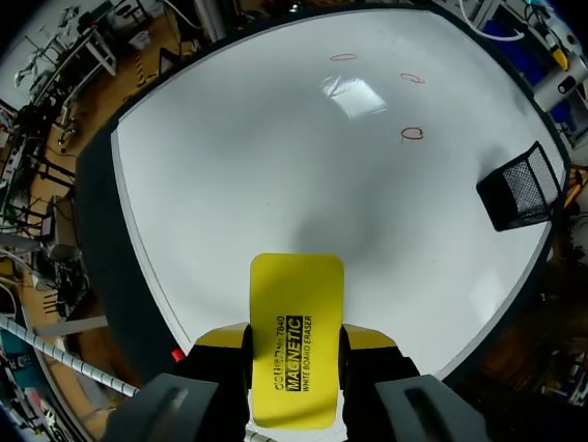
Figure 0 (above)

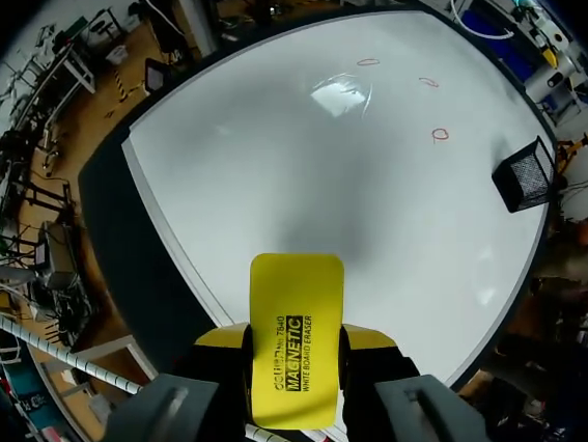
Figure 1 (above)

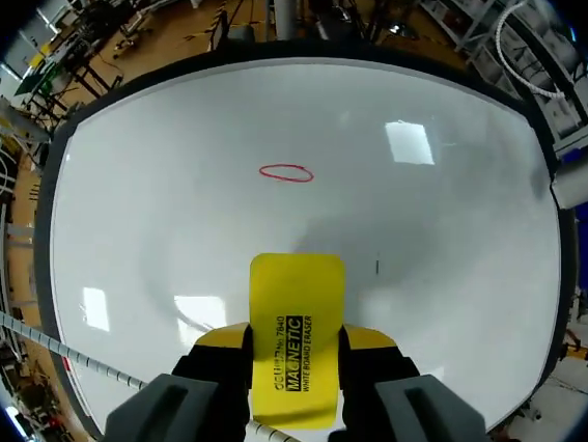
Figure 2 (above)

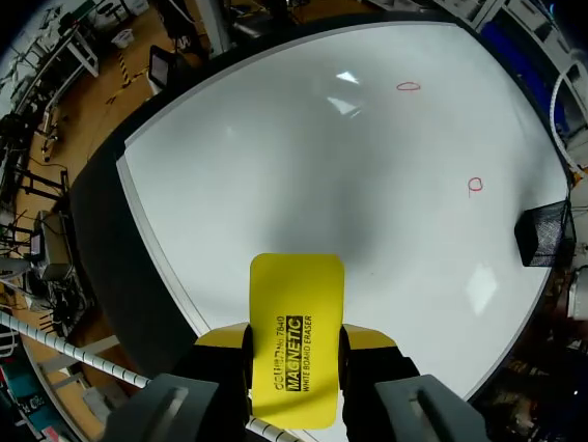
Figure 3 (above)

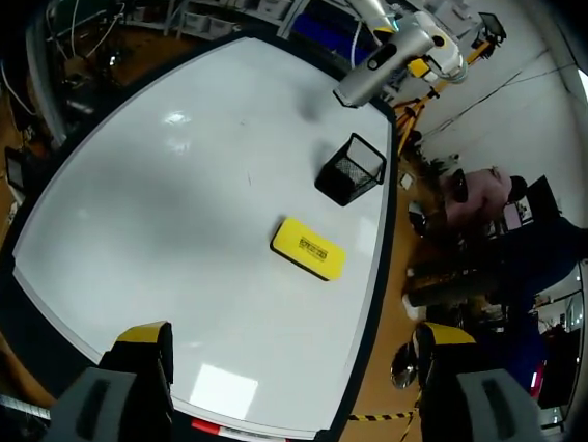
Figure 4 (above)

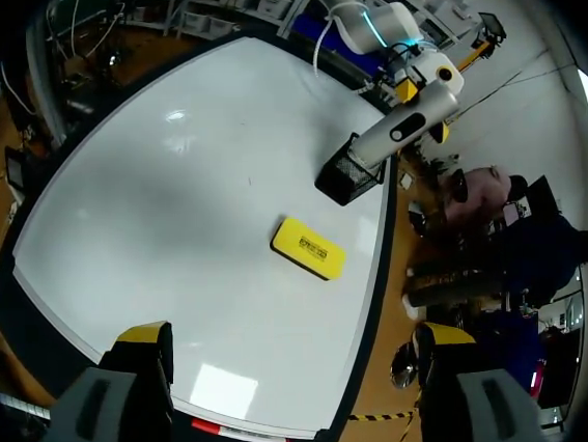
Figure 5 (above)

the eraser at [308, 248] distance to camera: 30.5 cm
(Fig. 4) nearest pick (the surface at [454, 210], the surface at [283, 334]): the surface at [283, 334]
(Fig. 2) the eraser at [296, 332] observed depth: 9.1 cm
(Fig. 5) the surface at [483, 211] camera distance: 117.8 cm
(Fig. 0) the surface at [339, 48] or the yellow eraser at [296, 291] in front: the yellow eraser at [296, 291]
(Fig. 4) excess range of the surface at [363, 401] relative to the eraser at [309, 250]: 69.9 cm
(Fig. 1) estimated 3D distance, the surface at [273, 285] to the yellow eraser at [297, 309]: 1.6 cm
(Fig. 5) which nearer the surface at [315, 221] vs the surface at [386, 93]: the surface at [315, 221]
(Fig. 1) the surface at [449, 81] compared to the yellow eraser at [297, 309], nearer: the yellow eraser at [297, 309]
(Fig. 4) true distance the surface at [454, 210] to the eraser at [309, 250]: 158.2 cm
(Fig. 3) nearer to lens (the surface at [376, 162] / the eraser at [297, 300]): the eraser at [297, 300]
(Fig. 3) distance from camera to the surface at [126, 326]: 18.3 cm
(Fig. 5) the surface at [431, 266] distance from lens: 143.4 cm
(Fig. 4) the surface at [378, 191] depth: 46.3 cm
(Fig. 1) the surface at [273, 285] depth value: 9.9 cm
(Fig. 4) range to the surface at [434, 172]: 244.3 cm
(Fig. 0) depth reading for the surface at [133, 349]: 19.4 cm
